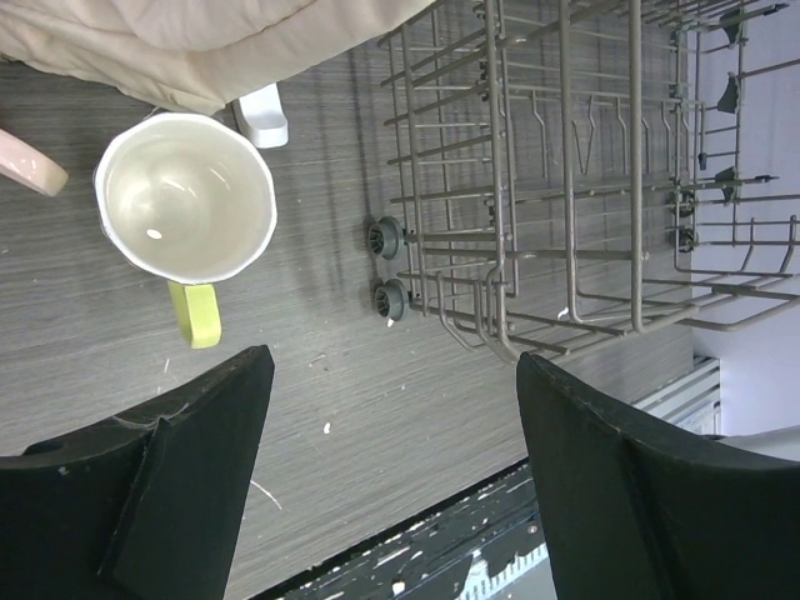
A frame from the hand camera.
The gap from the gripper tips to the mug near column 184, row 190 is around 238 mm.
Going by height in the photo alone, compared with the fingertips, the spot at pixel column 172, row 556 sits lower.
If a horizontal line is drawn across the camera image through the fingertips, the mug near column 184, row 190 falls above it.
